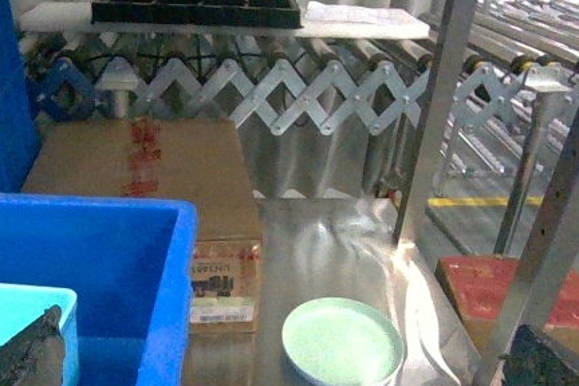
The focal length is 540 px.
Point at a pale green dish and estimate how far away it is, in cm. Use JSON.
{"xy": [343, 346], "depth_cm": 83.8}
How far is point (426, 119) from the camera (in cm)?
94.2
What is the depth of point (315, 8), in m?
1.38
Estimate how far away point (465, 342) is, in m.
0.86
